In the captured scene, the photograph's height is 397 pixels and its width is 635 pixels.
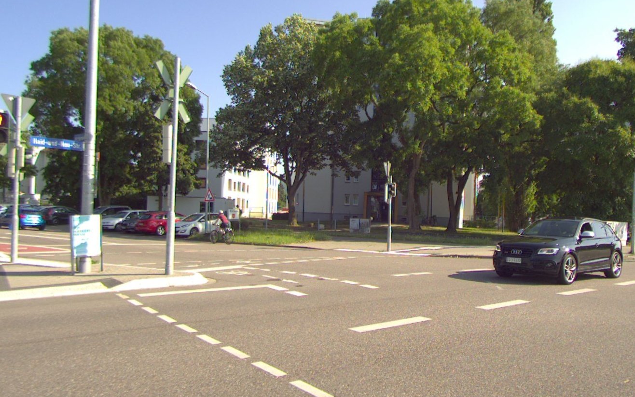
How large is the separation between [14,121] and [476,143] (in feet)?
92.4

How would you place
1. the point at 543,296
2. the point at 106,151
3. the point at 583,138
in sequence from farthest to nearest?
1. the point at 106,151
2. the point at 583,138
3. the point at 543,296

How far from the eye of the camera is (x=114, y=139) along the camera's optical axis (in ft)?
192

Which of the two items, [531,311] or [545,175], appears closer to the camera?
[531,311]

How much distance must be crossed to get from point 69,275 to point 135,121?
5172 cm

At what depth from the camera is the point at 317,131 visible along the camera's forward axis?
37132mm

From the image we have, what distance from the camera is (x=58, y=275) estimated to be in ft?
33.0

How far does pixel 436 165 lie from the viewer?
35159 mm

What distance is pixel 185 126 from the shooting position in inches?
2321

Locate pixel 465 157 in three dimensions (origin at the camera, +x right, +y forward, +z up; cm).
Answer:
(1054, 3354, 277)

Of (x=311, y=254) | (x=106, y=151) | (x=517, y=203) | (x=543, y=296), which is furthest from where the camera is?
(x=106, y=151)

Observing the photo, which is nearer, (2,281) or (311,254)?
(2,281)

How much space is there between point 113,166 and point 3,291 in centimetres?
5080

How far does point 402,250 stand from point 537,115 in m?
12.9

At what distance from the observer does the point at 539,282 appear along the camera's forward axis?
11.1 m

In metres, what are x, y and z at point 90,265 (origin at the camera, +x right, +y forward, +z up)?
(-5.40, 11.40, -1.54)

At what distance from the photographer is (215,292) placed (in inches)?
346

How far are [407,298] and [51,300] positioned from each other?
19.7 ft

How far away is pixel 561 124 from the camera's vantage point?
28.2 meters

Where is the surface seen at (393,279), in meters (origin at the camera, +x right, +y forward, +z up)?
(1.78, 10.92, -1.81)

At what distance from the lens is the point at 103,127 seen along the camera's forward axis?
56.8 meters

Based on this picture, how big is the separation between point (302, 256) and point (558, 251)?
7927 millimetres

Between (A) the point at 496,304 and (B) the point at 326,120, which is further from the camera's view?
(B) the point at 326,120
